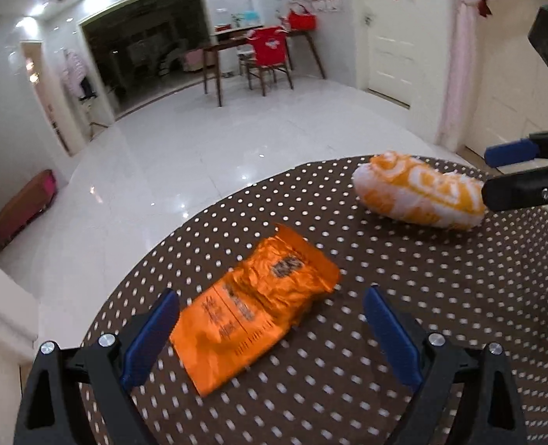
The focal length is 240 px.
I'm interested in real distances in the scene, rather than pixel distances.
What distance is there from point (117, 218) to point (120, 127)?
2297 millimetres

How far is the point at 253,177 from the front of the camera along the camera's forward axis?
140.3cm

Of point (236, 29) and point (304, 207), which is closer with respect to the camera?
point (304, 207)

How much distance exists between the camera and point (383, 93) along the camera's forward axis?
215.5 cm

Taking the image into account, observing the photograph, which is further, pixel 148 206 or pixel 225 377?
pixel 148 206

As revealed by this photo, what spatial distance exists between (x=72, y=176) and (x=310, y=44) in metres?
3.315

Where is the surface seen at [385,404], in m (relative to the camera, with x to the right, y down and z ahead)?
(0.059, 0.095, 0.088)

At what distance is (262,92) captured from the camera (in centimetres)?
239.7

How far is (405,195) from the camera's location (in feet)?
0.463

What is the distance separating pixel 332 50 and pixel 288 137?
1.655 metres

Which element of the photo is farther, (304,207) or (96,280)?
(96,280)

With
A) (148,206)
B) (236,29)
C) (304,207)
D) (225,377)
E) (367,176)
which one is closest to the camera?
(225,377)

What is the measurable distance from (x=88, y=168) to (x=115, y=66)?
280.6 centimetres

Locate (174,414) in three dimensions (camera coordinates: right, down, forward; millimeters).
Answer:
(-56, 110, 95)

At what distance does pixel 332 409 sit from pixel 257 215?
0.486ft

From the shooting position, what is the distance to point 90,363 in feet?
0.154

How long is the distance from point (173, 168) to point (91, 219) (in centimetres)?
75.2

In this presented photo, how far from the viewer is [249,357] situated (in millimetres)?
113

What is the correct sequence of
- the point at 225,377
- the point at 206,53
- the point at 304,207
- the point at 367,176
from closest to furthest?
the point at 225,377 → the point at 367,176 → the point at 304,207 → the point at 206,53

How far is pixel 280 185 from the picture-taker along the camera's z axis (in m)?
0.213

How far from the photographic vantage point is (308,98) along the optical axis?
2.219 meters

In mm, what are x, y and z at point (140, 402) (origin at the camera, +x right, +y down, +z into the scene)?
(-82, 112, 99)

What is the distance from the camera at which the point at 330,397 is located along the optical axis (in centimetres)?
9.7
